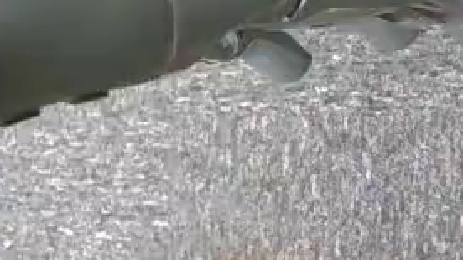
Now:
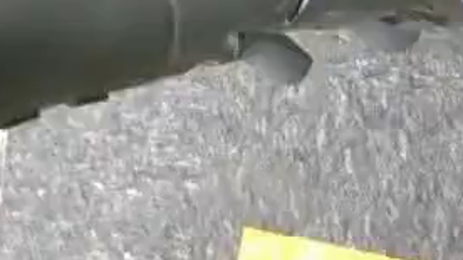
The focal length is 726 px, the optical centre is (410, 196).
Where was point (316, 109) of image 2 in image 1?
[279, 138]
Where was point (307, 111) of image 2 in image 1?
[271, 140]
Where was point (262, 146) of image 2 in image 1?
[228, 179]
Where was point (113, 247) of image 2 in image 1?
out of view
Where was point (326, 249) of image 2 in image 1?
out of view
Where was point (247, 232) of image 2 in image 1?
out of view
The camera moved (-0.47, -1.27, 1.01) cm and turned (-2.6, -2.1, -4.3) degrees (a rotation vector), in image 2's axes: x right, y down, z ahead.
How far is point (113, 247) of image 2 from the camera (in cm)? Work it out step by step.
Same point in image 1: out of view, so can't triangulate
Depth ≈ 77.9 cm
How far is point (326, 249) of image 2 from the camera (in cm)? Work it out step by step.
Same point in image 1: out of view, so can't triangulate
Depth ≈ 64.8 cm
